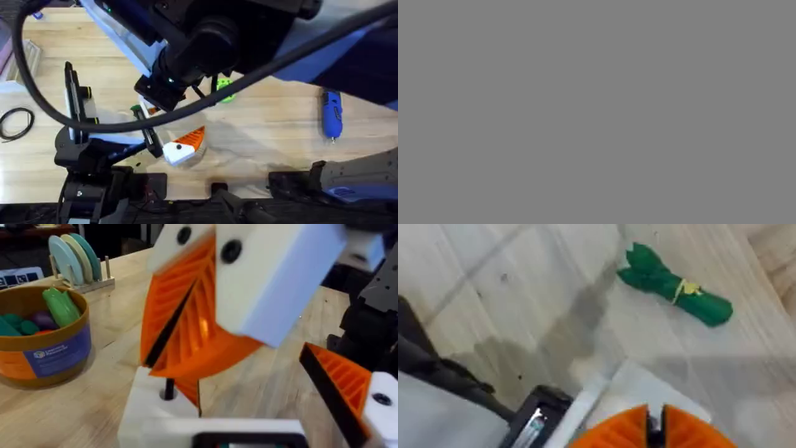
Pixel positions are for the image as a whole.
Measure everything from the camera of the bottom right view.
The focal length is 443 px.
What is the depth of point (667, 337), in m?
0.39
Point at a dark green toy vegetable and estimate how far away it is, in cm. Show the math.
Position in the image: (675, 286)
Edge pixels: (625, 258), (730, 317)
Apparent span = sqrt((730 - 625)^2 + (317 - 258)^2) = 120 px
True span ≈ 9.7 cm
Depth = focal length * true span / apparent span = 443 * 9.7 / 120 = 35.8 cm
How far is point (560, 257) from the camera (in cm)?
38.7
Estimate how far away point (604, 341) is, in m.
0.39
